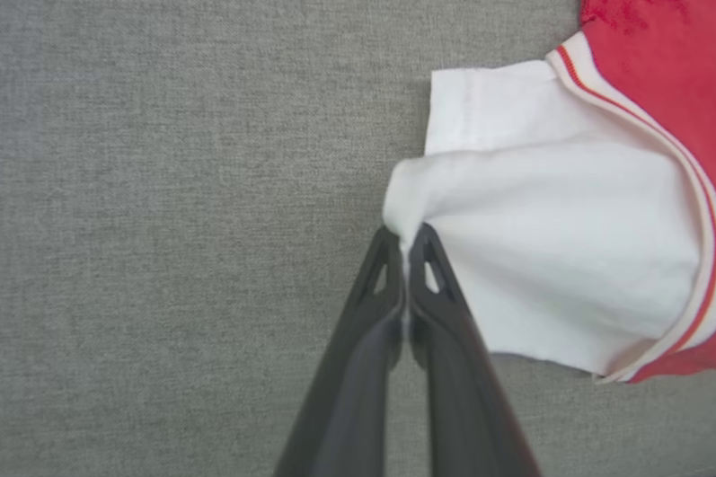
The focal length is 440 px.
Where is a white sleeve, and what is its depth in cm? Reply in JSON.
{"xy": [550, 194], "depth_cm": 13.9}
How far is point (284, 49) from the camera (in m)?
0.15
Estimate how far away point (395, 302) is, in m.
0.08
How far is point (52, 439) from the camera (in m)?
0.14
